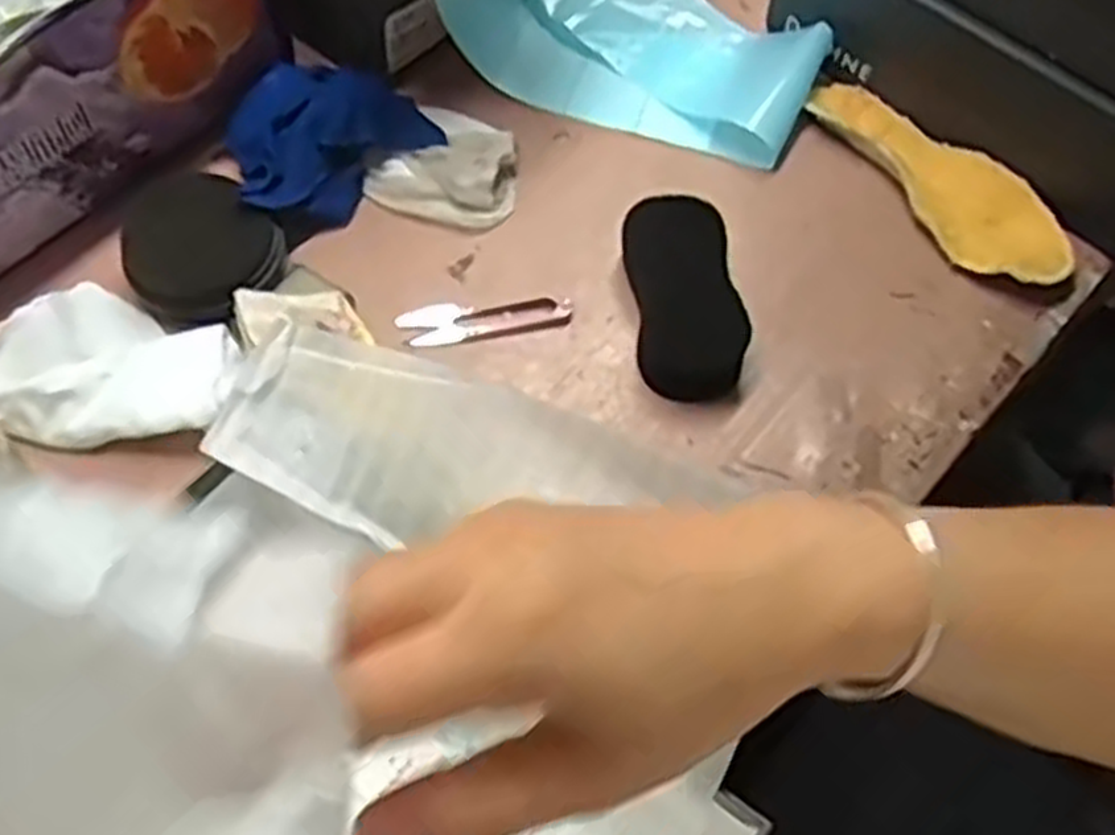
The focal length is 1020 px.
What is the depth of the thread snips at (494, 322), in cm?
62.5
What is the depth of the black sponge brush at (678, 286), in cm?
61.4
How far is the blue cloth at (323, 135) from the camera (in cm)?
65.9
